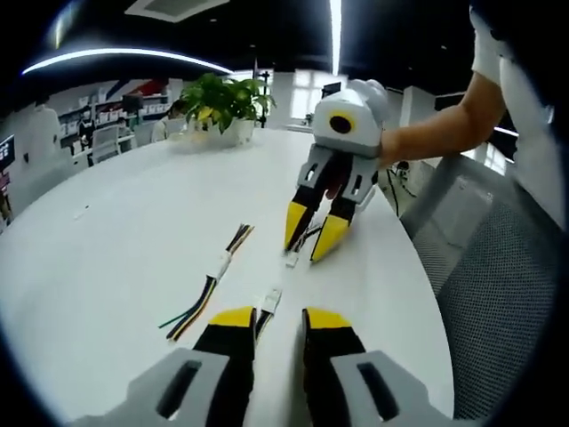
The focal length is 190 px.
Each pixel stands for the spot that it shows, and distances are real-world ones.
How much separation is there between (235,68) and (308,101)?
2.695 m

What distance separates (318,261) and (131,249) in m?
0.224

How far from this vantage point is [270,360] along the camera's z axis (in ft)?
0.338

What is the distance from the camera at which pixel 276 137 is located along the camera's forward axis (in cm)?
109.0

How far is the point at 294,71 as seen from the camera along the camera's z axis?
4.396 metres

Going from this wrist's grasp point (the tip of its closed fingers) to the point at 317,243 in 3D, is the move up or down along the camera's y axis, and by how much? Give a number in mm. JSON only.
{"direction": "up", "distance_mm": 28}

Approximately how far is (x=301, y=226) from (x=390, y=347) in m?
0.149

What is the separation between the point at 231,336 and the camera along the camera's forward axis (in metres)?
0.072

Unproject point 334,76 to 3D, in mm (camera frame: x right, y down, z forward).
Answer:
(1535, -4265, 4212)

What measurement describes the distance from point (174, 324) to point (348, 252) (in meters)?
0.198

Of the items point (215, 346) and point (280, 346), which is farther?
point (280, 346)

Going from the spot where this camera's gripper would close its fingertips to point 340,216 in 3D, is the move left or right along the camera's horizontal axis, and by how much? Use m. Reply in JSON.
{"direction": "right", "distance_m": 0.059}

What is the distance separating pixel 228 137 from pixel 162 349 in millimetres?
702

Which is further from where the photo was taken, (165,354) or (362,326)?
(362,326)

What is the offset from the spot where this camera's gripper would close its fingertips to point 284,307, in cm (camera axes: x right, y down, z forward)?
(0.3, 2.2, 2.1)

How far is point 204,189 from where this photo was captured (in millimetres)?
331

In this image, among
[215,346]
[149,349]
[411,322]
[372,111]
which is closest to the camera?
[215,346]

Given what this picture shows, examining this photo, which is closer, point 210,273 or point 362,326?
point 362,326

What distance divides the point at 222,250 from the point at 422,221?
315 millimetres

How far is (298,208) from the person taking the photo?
0.639 feet

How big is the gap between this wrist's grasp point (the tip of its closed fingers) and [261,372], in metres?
0.060

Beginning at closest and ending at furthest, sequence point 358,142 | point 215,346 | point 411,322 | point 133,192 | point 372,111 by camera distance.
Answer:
1. point 215,346
2. point 411,322
3. point 372,111
4. point 358,142
5. point 133,192

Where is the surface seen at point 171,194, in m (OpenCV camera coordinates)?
(-0.207, -0.049, 0.301)

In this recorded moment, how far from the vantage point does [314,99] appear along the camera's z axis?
466.8 centimetres

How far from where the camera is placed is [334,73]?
13.549 feet

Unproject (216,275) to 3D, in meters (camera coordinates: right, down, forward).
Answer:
(-0.059, 0.049, 0.156)

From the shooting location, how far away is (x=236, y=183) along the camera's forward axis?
0.364 m
